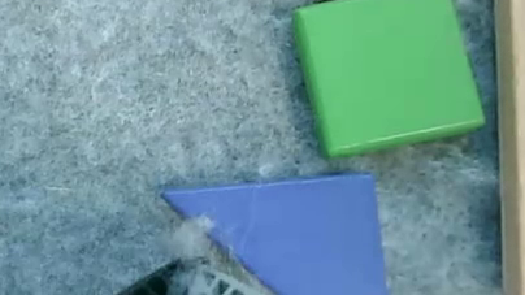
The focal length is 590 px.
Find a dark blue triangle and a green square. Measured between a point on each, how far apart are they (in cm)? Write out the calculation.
Dark blue triangle: pixel (304, 233), depth ≈ 12.7 cm
Green square: pixel (389, 77), depth ≈ 12.9 cm
Offset in the image plane ≈ 3.9 cm
Depth offset = 12.9 − 12.7 = 0.2 cm
Total distance = √(offset in the image plane² + depth offset²) = √(3.9² + 0.2²) = 3.9 cm
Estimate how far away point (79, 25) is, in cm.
14.7
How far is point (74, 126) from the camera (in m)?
0.14
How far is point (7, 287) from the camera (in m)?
0.14
